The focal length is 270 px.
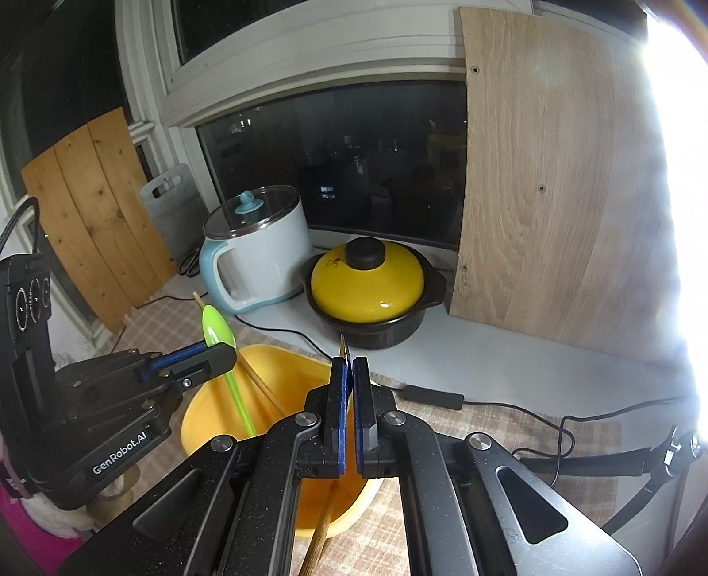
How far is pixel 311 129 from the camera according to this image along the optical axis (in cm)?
41.0

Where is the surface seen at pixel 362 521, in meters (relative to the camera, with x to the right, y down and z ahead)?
(0.013, 0.223, 0.199)

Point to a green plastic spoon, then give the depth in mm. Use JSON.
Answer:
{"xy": [217, 330], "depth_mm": 159}

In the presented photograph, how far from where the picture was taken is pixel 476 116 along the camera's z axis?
8.51 inches

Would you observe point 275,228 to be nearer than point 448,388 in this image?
No

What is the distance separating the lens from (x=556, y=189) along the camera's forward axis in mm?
213

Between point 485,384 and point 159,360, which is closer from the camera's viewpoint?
point 159,360

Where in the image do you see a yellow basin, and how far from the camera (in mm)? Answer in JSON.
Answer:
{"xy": [194, 416], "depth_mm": 164}

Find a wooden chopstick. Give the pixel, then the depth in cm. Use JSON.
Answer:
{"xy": [261, 385], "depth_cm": 20.3}

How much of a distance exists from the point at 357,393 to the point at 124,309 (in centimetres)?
63.4

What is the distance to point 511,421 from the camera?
248mm

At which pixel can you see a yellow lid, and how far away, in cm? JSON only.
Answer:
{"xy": [367, 288], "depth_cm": 30.8}

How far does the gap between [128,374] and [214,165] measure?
617 millimetres

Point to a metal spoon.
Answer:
(344,350)

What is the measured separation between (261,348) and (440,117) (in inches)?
14.49

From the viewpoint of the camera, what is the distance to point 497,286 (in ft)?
1.041

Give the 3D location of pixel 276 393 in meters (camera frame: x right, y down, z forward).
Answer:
(-0.063, 0.086, 0.222)

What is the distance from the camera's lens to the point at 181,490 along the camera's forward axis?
46 mm

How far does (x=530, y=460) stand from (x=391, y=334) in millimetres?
224

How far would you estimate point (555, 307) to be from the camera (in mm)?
286

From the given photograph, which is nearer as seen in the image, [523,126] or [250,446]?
[250,446]

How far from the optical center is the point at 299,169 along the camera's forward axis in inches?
19.01
